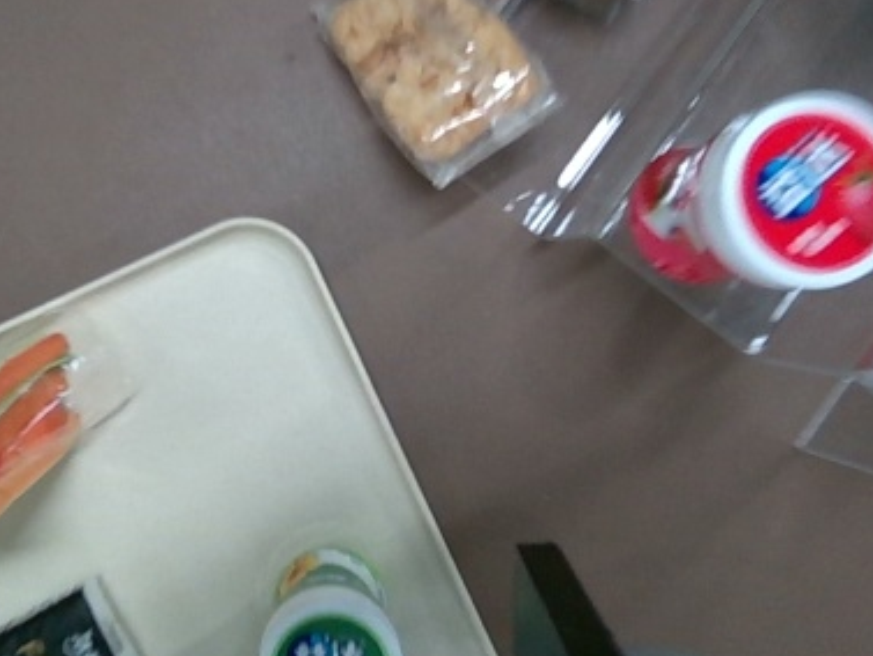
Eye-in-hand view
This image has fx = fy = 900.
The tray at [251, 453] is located ten inches from the end effector's fingertips.
